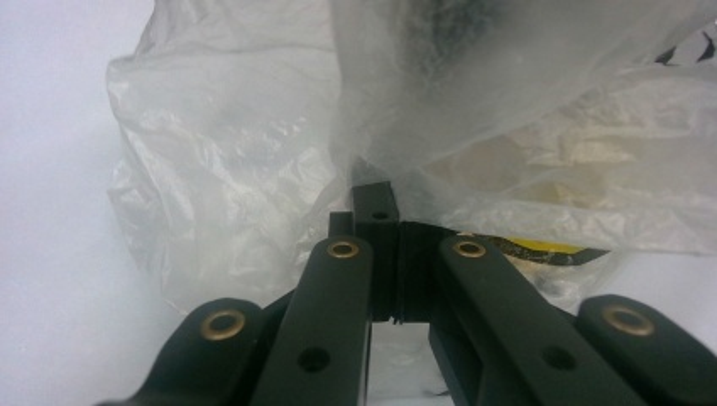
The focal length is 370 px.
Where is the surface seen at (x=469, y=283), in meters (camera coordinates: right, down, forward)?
(0.020, 0.015, 0.067)

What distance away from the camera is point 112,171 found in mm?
172

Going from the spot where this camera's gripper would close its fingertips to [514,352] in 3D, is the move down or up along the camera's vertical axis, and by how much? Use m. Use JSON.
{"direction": "down", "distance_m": 0.019}

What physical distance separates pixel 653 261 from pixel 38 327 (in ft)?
0.877

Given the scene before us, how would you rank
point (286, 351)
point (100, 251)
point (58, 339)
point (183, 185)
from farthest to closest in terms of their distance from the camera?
point (183, 185)
point (100, 251)
point (58, 339)
point (286, 351)

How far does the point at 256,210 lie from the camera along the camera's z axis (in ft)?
0.554

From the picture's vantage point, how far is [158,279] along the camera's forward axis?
138 mm

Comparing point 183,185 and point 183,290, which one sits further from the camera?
point 183,185

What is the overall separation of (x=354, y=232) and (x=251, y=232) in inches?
3.63

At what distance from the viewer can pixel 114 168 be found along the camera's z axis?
17.3 centimetres

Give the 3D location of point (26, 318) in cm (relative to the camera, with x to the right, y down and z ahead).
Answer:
(-11.8, 4.1, 12.9)

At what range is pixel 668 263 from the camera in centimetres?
18.5

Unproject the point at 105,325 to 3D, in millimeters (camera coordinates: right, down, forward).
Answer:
(-91, 44, 131)

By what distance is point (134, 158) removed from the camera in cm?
17.2

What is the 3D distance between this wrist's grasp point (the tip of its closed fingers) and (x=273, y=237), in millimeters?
73

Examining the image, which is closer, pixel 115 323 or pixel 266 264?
pixel 115 323

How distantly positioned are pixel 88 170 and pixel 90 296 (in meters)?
0.067

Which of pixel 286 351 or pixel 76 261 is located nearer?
pixel 286 351

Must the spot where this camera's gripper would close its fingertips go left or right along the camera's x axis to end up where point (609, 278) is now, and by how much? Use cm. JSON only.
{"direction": "right", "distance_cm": 11.0}

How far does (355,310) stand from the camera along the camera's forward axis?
2.39 inches

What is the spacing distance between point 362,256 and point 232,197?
0.113 m

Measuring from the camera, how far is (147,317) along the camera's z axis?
0.441 ft

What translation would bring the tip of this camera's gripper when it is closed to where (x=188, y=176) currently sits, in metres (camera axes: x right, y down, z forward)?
(-0.089, -0.014, 0.059)

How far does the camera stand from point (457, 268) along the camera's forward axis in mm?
71

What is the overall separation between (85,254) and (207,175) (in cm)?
5.7

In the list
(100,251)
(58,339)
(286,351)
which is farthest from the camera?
(100,251)
